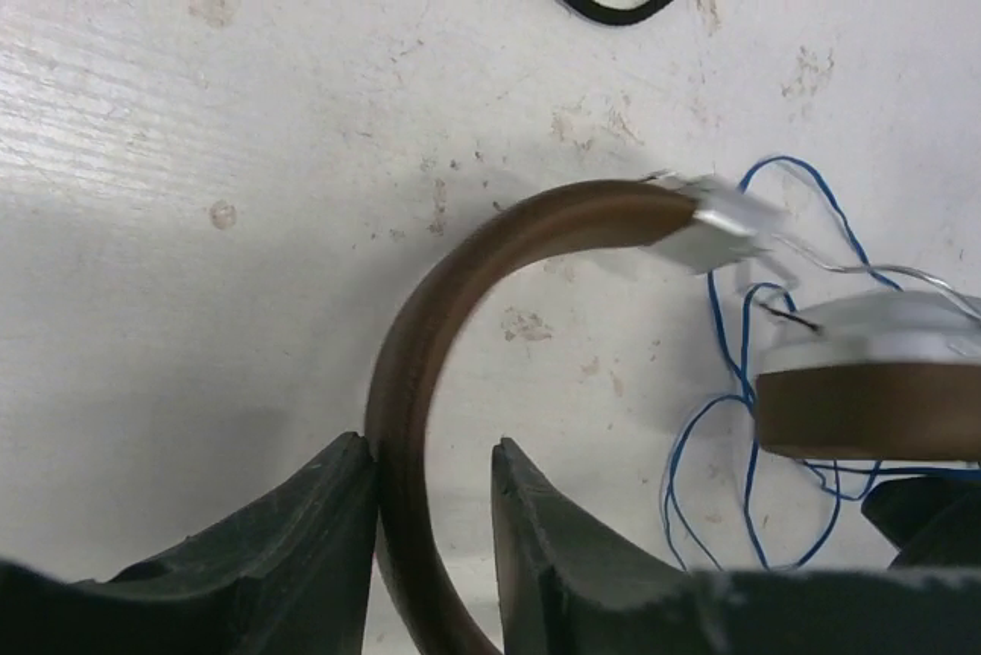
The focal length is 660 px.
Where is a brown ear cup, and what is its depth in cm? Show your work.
Location: (899, 411)
Edge pixels: (913, 363), (913, 459)
Apparent span = 459 - 363 = 96 px
Actual span ≈ 2.6 cm
Depth = focal length · actual span / apparent span = 660 · 2.6 / 96 = 17.9 cm
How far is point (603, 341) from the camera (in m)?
0.238
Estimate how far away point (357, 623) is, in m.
0.131
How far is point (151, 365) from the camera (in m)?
0.159
